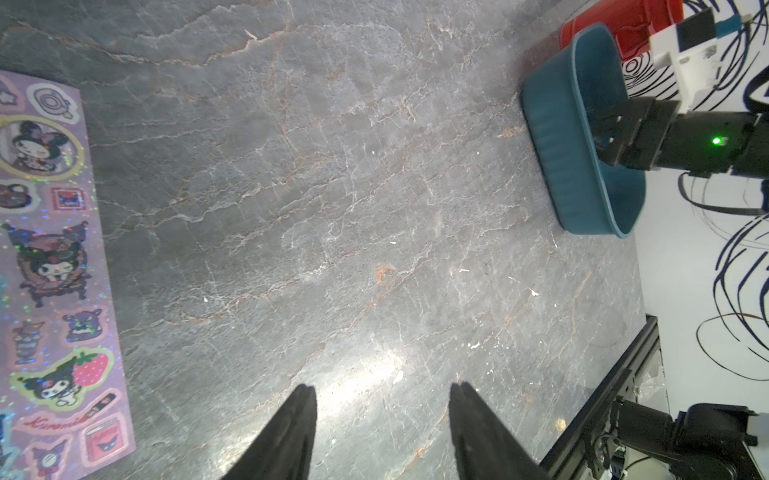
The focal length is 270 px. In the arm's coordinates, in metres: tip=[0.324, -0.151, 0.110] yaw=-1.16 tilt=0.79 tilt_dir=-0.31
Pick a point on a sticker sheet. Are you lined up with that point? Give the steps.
Sticker sheet: pixel (65, 415)
Going straight down, the gripper lands at: (297, 336)
Gap right in the picture ≈ -0.105 m
Gap up in the picture ≈ -0.020 m
Picture right, in the arm's axes = (cos(yaw), sin(yaw)) = (cos(-1.16), sin(-1.16)) = (0.399, -0.917)
Picture up, in the arm's axes = (-sin(yaw), cos(yaw)) = (0.917, 0.399)
Move = gap right × picture right + gap up × picture up = -0.105 × (0.399, -0.917) + (-0.020) × (0.917, 0.399) = (-0.060, 0.088) m
New position = tip + move = (0.324, -0.151) + (-0.060, 0.088) = (0.264, -0.063) m
Length of the move = √((-0.060)² + 0.088²) = 0.107 m
Lined up (within 0.02 m)? 0.107 ≥ 0.02, so no
